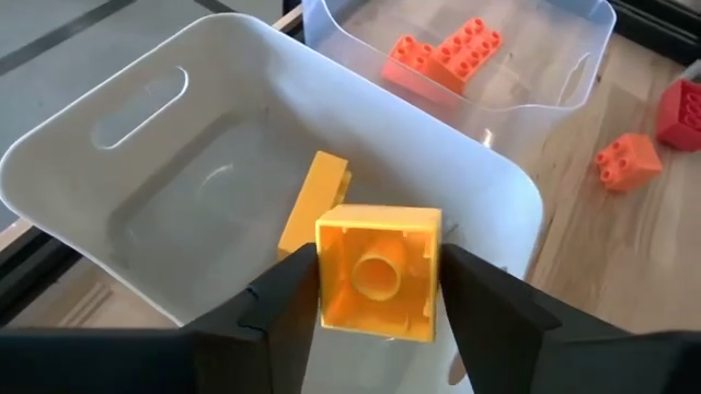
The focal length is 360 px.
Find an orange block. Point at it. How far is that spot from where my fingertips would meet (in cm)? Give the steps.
Where the fingertips would meet: pixel (386, 262), depth ≈ 11.0 cm
Orange block: pixel (629, 163), depth ≈ 25.3 cm
Ahead = object depth - fingertip depth = 25.3 - 11.0 = 14.3 cm
Right of the fingertips ≈ 18.8 cm
Down from the fingertips ≈ -4.6 cm
Total distance = √(ahead² + right² + down²) = √(14.3² + 18.8² + (-4.6)²) = 24.1 cm
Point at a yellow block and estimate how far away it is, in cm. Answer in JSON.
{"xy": [378, 241], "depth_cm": 9.6}
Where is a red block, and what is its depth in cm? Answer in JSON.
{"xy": [680, 102], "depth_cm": 30.8}
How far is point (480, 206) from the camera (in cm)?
18.9
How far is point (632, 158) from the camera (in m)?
0.254
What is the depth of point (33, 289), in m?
0.180
